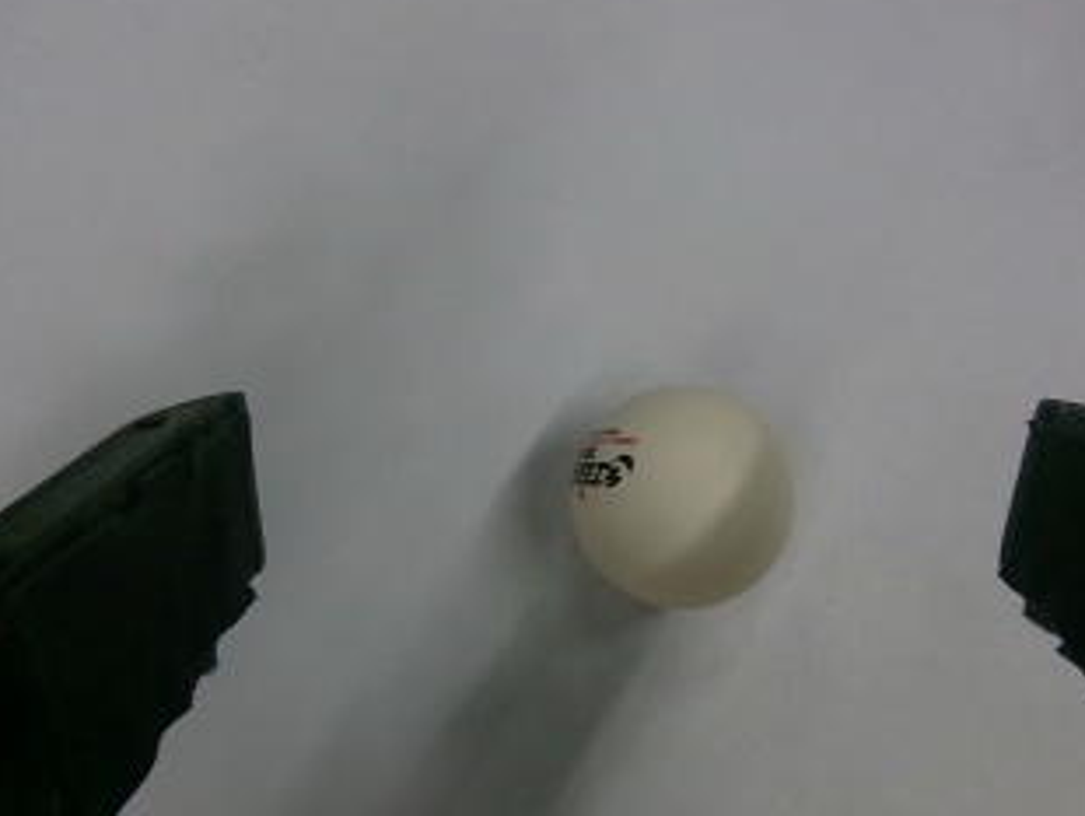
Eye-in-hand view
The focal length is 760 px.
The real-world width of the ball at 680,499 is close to 3.8 cm.
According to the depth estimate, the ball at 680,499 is 12.2 cm from the camera.
